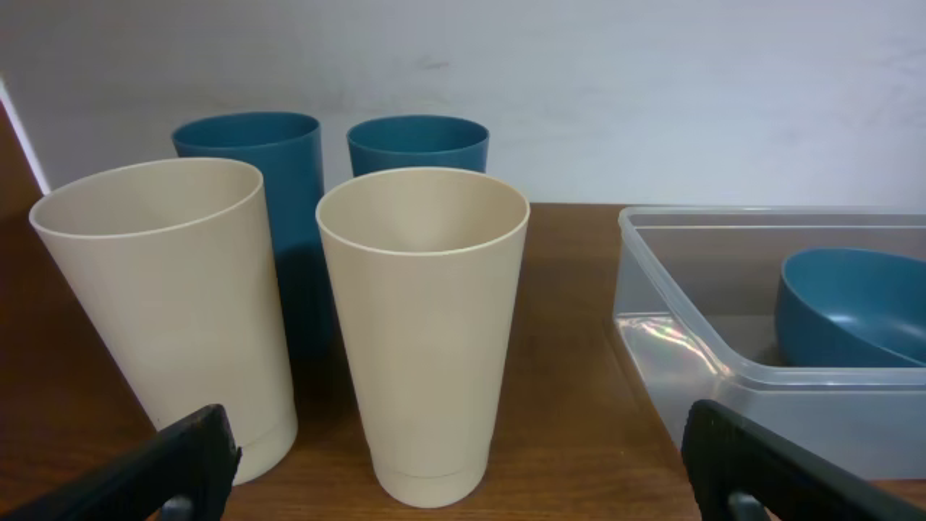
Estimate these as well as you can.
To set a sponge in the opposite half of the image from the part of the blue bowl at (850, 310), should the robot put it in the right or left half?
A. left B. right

A

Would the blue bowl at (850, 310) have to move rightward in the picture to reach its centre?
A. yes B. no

B

